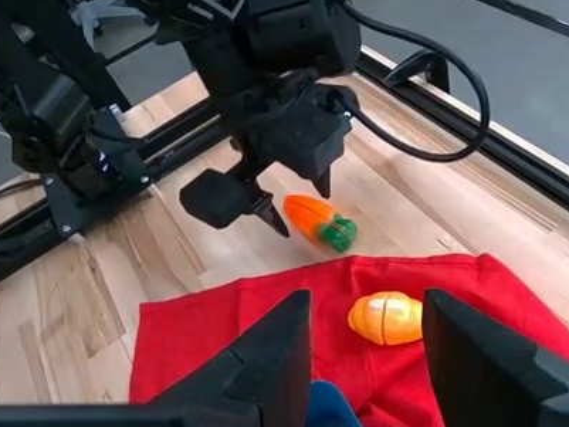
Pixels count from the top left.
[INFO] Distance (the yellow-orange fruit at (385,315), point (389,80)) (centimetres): 31.5
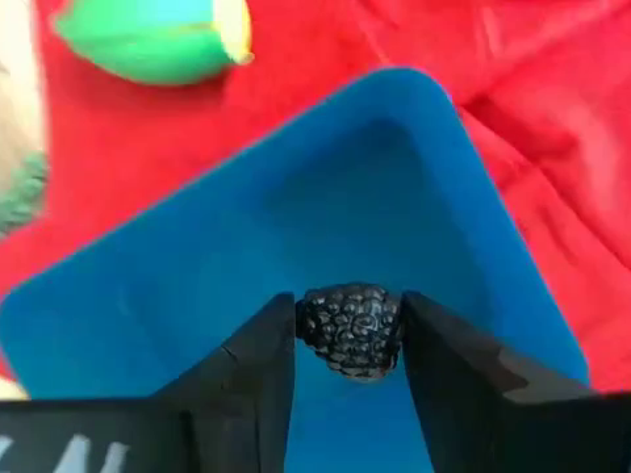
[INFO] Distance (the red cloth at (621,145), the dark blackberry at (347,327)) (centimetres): 15.0
